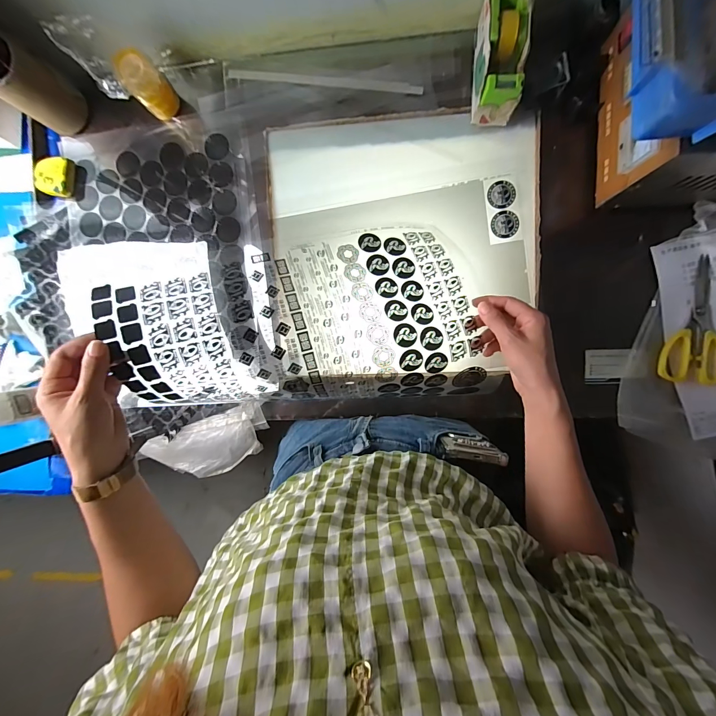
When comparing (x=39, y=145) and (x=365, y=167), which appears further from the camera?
(x=39, y=145)

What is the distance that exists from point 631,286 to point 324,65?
0.592m

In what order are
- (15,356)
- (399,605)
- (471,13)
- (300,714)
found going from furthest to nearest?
(15,356) → (471,13) → (399,605) → (300,714)

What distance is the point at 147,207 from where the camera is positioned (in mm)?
579

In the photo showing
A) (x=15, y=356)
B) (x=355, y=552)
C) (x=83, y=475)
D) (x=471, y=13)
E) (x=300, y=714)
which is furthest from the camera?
(x=15, y=356)

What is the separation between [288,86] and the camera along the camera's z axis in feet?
1.782

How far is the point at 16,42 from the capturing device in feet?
1.561

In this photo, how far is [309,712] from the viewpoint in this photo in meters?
0.149

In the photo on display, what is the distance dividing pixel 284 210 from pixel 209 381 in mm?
341

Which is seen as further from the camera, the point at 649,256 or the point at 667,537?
the point at 667,537

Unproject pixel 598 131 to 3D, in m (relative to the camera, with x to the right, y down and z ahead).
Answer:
(0.344, -0.324, 0.479)

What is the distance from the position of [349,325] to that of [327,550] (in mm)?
219

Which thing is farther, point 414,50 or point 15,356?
point 15,356

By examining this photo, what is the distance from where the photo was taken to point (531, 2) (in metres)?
0.419

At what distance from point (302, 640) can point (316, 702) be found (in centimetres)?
2.5

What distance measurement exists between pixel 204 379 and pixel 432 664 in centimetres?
29.9

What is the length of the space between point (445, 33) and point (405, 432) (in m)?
0.598

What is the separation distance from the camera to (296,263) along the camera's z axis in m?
0.376

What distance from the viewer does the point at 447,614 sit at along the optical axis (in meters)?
0.175

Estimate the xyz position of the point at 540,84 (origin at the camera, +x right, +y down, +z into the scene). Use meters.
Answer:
(0.253, -0.379, 0.465)

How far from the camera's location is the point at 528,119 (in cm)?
51.1

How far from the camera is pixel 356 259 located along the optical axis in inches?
15.54

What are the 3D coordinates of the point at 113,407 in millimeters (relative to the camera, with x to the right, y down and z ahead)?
(-241, 49, 331)
